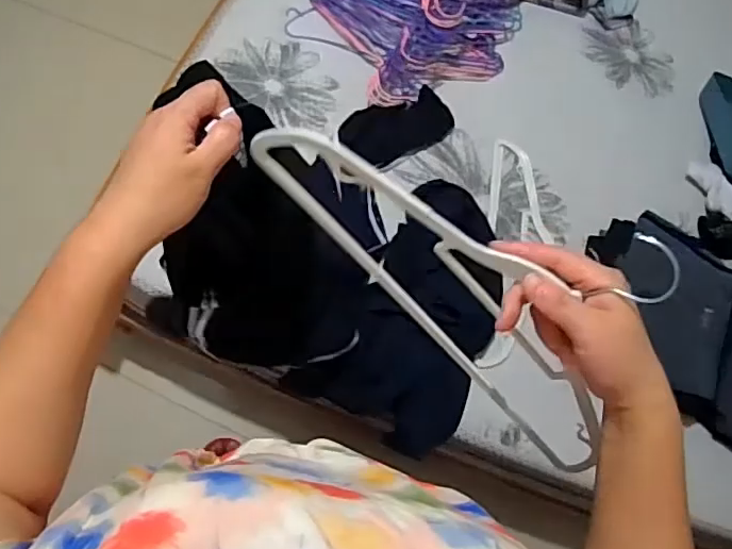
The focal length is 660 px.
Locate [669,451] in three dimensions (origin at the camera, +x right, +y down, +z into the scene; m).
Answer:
(0.207, 0.122, 0.401)

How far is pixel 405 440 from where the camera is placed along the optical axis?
3.315 ft

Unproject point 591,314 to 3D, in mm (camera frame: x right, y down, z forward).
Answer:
(144, 26, 399)

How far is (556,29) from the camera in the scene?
124.2cm

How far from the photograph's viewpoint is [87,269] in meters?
0.38

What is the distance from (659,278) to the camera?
1007 millimetres

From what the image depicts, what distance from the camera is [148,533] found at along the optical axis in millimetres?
284

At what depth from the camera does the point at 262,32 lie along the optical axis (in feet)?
3.76

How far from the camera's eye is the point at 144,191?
1.288ft

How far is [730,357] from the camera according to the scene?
103.1 cm

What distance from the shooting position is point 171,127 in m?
0.41

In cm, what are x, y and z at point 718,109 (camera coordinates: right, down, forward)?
(74.9, -33.3, 120.3)
